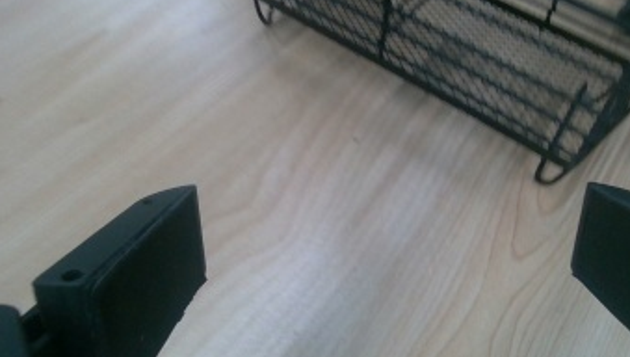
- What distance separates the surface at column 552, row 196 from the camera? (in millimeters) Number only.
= 191
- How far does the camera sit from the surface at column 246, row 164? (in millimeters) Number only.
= 211
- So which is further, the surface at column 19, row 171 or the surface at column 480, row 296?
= surface at column 19, row 171
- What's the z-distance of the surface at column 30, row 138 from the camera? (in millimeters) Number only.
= 227
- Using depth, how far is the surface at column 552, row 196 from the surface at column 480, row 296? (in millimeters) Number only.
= 67
